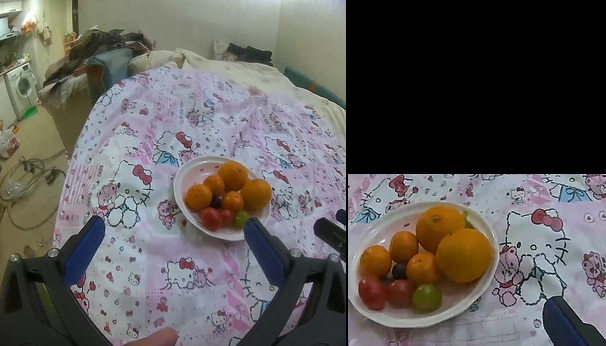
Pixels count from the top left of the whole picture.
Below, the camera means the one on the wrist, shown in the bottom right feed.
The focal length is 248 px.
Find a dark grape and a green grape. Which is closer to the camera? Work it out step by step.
Dark grape: pixel (399, 271), depth ≈ 29.6 cm
Green grape: pixel (426, 297), depth ≈ 25.6 cm
Depths: 25.6 < 29.6
Closer: green grape
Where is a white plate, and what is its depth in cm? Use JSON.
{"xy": [451, 315], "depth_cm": 23.2}
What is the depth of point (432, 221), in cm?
29.9
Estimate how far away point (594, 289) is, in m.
0.227
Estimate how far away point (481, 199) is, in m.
0.364
